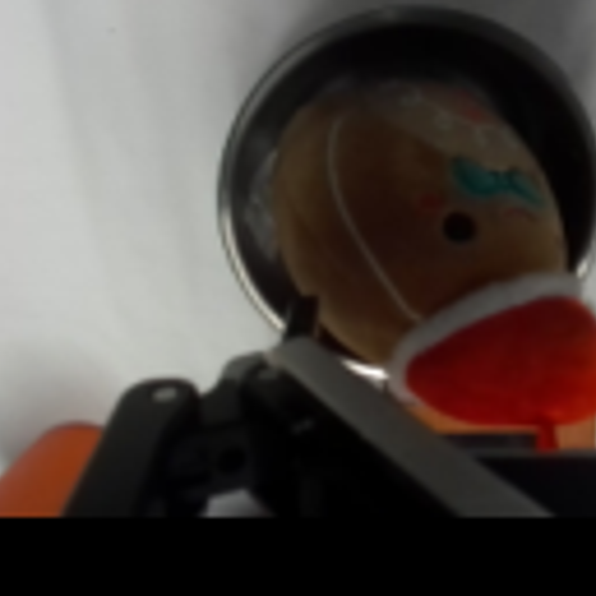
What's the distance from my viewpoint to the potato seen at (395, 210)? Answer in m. 0.147
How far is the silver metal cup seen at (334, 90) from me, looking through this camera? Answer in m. 0.179
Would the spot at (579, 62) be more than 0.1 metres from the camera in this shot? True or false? True
